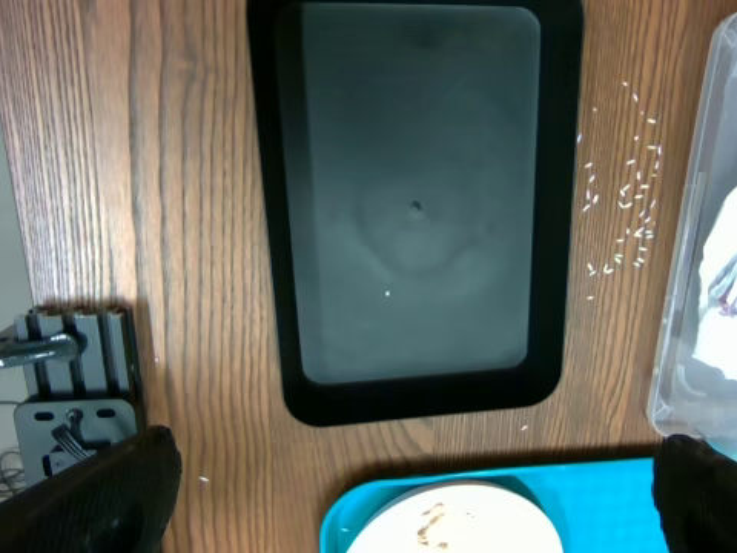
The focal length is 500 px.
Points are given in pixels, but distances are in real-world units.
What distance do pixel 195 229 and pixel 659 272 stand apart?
13.09 inches

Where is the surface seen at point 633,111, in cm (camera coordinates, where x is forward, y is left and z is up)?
(32.7, -18.3, 11.4)

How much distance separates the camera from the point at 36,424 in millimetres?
330

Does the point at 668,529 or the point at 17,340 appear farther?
the point at 17,340

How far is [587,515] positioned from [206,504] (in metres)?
0.309

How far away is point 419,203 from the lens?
332mm

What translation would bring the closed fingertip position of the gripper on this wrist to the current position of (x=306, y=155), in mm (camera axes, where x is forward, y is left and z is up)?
(225, 47, 110)

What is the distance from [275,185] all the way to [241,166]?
0.077ft

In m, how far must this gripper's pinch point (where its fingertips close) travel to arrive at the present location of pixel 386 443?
0.299

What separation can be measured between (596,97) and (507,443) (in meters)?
0.265

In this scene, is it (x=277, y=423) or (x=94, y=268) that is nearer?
(x=94, y=268)

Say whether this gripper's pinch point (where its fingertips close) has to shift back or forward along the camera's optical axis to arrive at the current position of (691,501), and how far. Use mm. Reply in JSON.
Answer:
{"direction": "back", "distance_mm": 17}

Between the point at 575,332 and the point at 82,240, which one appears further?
the point at 575,332

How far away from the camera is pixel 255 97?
30.6 cm

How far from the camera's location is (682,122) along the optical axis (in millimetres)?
331

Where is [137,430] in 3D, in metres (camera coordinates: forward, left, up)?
(0.337, 0.148, -0.100)

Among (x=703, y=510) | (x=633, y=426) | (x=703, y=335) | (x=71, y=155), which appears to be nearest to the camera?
(x=703, y=510)

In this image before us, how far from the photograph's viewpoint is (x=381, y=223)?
33.4 centimetres

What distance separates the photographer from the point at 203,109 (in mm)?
312

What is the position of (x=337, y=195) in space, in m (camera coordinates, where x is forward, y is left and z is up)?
(0.327, 0.019, 0.052)

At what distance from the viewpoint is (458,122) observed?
0.321 metres

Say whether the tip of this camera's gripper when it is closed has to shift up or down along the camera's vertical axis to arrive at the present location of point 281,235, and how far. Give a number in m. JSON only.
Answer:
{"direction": "up", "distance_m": 0.060}

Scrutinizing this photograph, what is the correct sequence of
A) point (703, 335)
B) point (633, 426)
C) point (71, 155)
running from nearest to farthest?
point (71, 155), point (703, 335), point (633, 426)

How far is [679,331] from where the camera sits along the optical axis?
36.3cm

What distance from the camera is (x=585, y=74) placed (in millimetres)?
319

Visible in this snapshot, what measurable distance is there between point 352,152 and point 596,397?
0.877 ft

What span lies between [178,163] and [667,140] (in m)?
0.329
